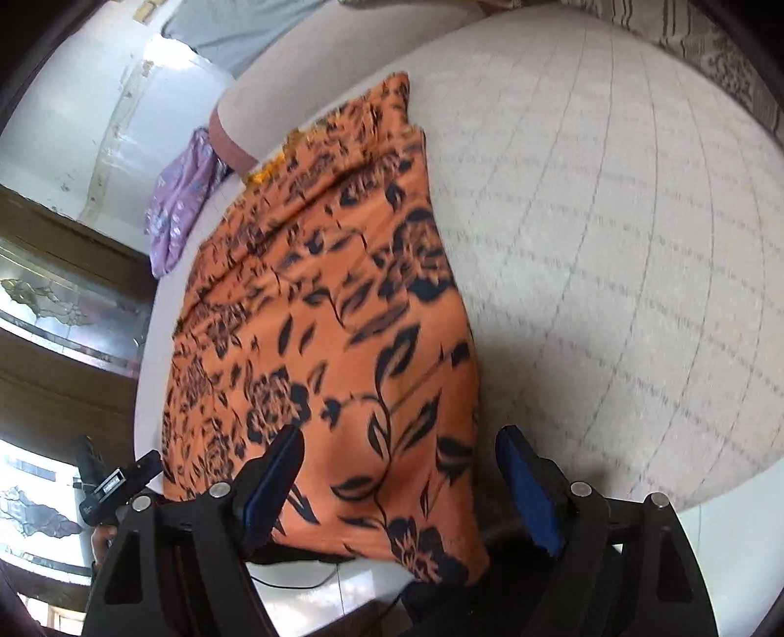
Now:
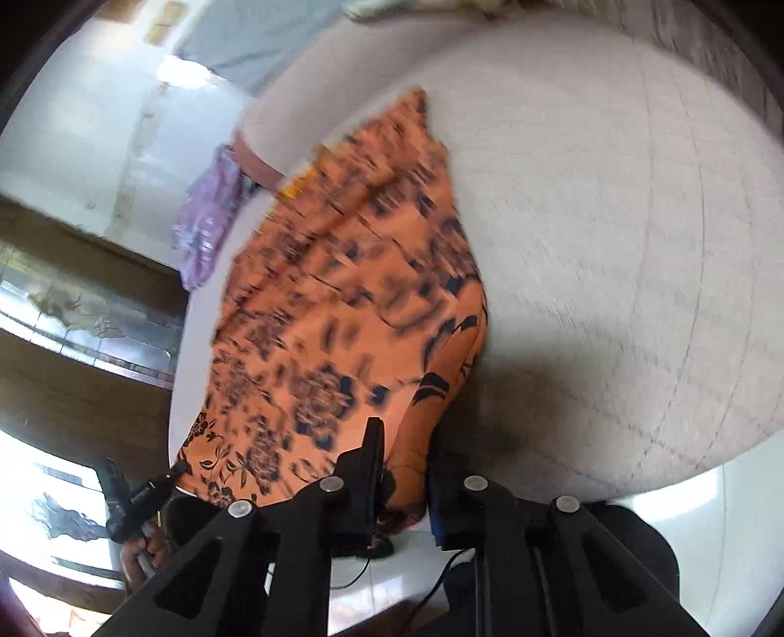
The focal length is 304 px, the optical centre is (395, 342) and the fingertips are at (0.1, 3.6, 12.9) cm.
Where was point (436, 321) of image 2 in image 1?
[395, 327]
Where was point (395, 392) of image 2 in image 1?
[345, 407]
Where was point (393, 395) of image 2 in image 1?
[343, 410]
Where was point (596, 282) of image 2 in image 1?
[586, 289]
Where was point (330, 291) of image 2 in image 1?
[287, 287]
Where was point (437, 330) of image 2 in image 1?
[394, 338]
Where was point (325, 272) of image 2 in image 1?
[285, 265]
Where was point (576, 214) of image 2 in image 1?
[565, 212]
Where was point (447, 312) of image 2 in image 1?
[408, 317]
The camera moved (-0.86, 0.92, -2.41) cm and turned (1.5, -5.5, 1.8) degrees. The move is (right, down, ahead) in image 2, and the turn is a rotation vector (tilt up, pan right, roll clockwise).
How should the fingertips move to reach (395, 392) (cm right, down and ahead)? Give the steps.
In image 1: (345, 407)
Lens distortion: small
With the camera's turn undone = (345, 407) rotated by (-1.5, 5.5, -1.8) degrees = (377, 416)
Shift in y = 416 - 392 = 24 px
Pixels from centre = 416 - 342 = 74 px
Depth = (focal length * move down - pixels from centre * move ahead) / shift = (304 * 0.92 - 74 * (-2.41)) / 24 = (279.68 - (-178.34)) / 24 = 458.02 / 24 = 19.1 cm
Right of the camera = (x - centre x) * depth / focal length = (395 - 395) * 19.1 / 304 = 0.0 cm
Down from the camera = (y - centre y) * depth / focal length = (392 - 342) * 19.1 / 304 = 3.1 cm
From the fingertips = (right, down, depth) - fingertips = (0.0, 3.1, 19.1) - (0.1, 3.6, 12.9) = (-0.1, -0.5, 6.2) cm
If I closed now, would that point be between the fingertips? no
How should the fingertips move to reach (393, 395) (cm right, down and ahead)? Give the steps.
In image 1: (343, 410)
Lens distortion: small
With the camera's turn undone = (343, 410) rotated by (-1.5, 5.5, -1.8) degrees = (375, 419)
Shift in y = 419 - 395 = 24 px
Pixels from centre = 419 - 342 = 77 px
Depth = (focal length * move down - pixels from centre * move ahead) / shift = (304 * 0.92 - 77 * (-2.41)) / 24 = (279.68 - (-185.57)) / 24 = 465.25 / 24 = 19.4 cm
Right of the camera = (x - centre x) * depth / focal length = (393 - 395) * 19.4 / 304 = -0.1 cm
Down from the camera = (y - centre y) * depth / focal length = (395 - 342) * 19.4 / 304 = 3.4 cm
From the fingertips = (right, down, depth) - fingertips = (-0.1, 3.4, 19.4) - (0.1, 3.6, 12.9) = (-0.2, -0.2, 6.5) cm
If I closed now, would that point be between the fingertips? no
